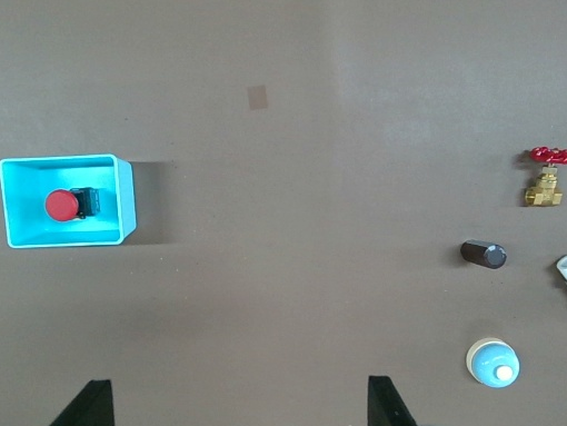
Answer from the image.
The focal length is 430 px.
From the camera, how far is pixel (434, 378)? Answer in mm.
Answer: Pixel (434, 378) sits about 606mm away.
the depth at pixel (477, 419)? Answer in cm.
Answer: Estimated at 61.3cm.
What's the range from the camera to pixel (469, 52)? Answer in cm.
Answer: The camera is 56.1cm from pixel (469, 52).
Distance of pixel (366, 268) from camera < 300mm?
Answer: No.
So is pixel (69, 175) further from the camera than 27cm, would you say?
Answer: Yes.
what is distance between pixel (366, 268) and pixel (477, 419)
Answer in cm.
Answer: The distance is about 27.6cm.
